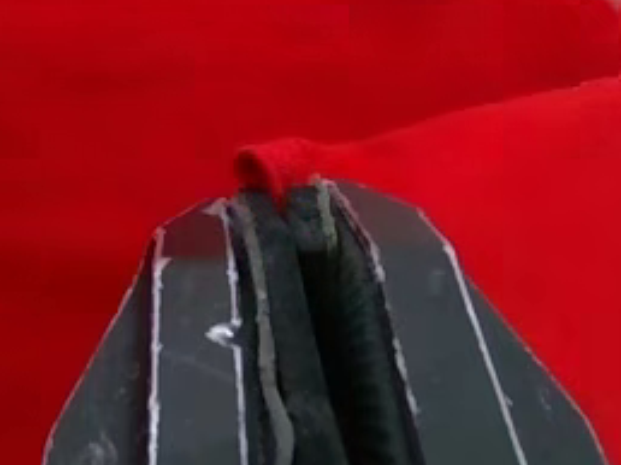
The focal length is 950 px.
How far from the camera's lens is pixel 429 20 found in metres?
0.171

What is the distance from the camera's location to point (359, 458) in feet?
0.210

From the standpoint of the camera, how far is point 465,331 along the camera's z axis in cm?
6.9

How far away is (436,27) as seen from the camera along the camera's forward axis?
0.170 meters

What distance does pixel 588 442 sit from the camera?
0.065m

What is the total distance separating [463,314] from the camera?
2.75 inches

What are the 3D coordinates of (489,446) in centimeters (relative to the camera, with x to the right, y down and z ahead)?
(1.1, 1.3, 6.2)

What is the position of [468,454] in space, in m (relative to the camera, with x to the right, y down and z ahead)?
(0.009, 0.013, 0.061)

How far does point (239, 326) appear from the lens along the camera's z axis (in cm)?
6.7

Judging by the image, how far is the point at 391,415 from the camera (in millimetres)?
63

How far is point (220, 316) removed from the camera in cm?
6.8

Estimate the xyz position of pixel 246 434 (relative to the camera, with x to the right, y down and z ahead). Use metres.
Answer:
(-0.004, 0.012, 0.060)
